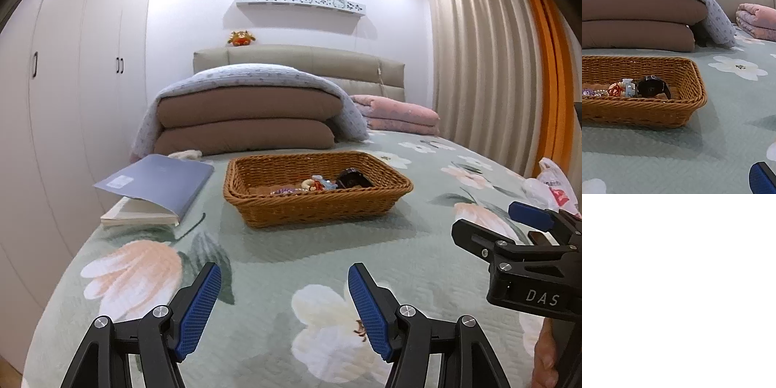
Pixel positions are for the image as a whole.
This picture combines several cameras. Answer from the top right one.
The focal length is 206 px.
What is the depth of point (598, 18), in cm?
67.1
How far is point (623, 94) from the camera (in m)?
0.36
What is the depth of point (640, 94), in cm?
35.9
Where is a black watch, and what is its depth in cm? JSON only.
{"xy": [652, 88], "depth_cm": 35.8}
